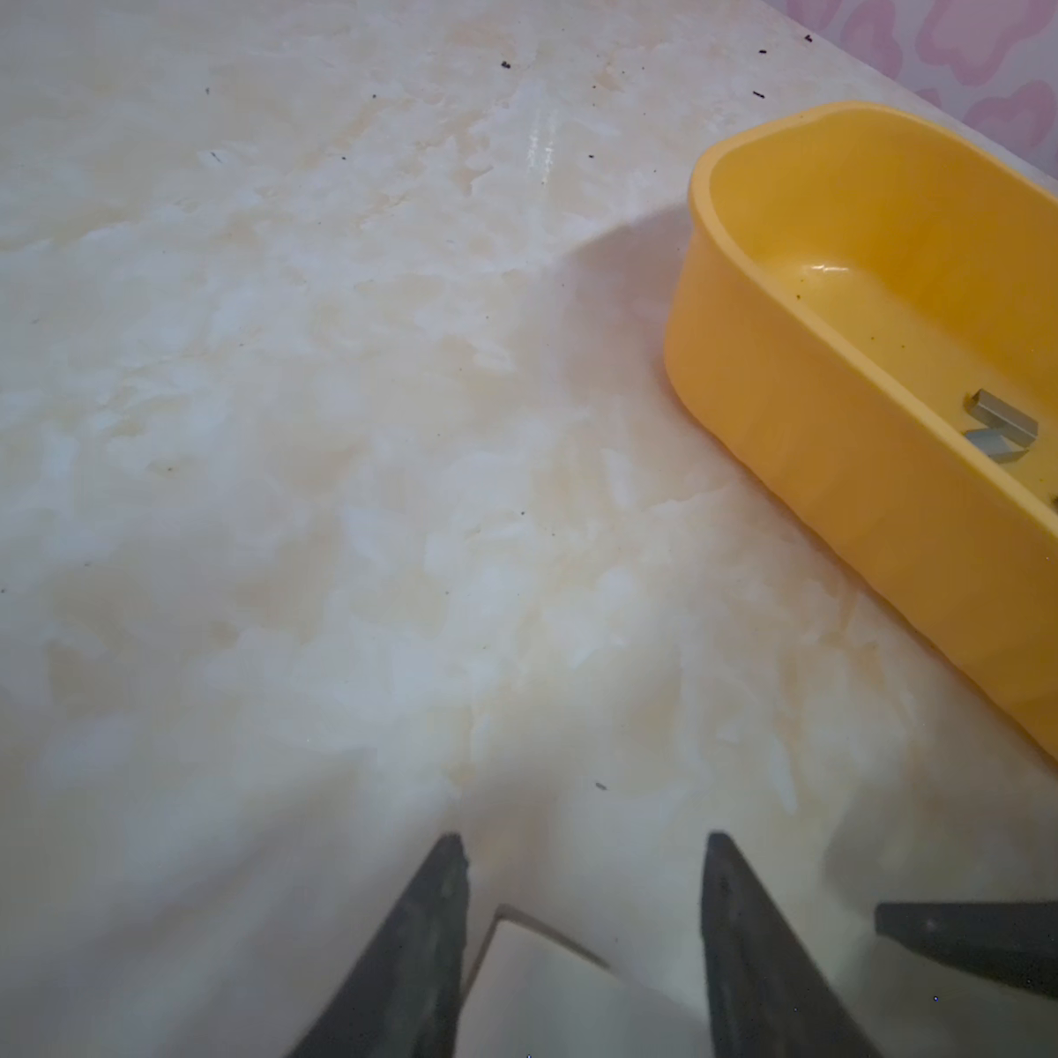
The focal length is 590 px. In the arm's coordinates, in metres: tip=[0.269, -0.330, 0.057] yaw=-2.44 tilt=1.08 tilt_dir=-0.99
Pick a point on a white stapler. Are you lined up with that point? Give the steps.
White stapler: pixel (553, 990)
Spot straight below the gripper: (530, 899)
Error right in the picture ≈ 0.003 m
Error up in the picture ≈ -0.016 m
Picture right, in the arm's axes = (cos(yaw), sin(yaw)) = (cos(-2.44), sin(-2.44)) = (-0.764, -0.645)
Picture up, in the arm's axes = (-sin(yaw), cos(yaw)) = (0.645, -0.764)
Move = error right * picture right + error up * picture up = 0.003 * (-0.764, -0.645) + (-0.016) * (0.645, -0.764) = (-0.013, 0.010) m
Target = tip + move = (0.269, -0.330) + (-0.013, 0.010) = (0.256, -0.320) m
Distance to move = sqrt((-0.013)^2 + 0.010^2) = 0.016 m
Lined up (within 0.02 m)? 0.016 < 0.02, so yes
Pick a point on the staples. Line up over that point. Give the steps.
Staples: pixel (1002, 426)
Spot straight below the gripper: (530, 899)
Error right in the picture ≈ 0.190 m
Error up in the picture ≈ 0.157 m
Picture right, in the arm's axes = (cos(yaw), sin(yaw)) = (cos(-2.44), sin(-2.44)) = (-0.764, -0.645)
Picture up, in the arm's axes = (-sin(yaw), cos(yaw)) = (0.645, -0.764)
Move = error right * picture right + error up * picture up = 0.190 * (-0.764, -0.645) + 0.157 * (0.645, -0.764) = (-0.044, -0.242) m
Target = tip + move = (0.269, -0.330) + (-0.044, -0.242) = (0.225, -0.572) m
Distance to move = sqrt((-0.044)^2 + (-0.242)^2) = 0.246 m
Lined up already (within 0.02 m)? 0.246 >= 0.02, so no
